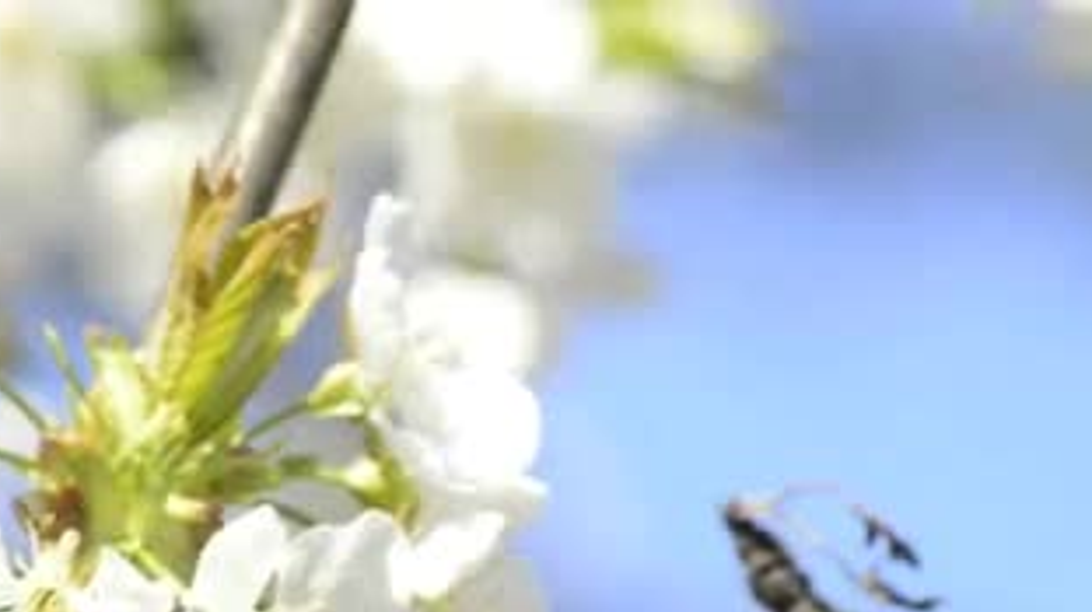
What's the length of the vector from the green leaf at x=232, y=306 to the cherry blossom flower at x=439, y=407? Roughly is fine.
24 millimeters

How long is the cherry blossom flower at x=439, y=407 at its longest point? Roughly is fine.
36 millimeters

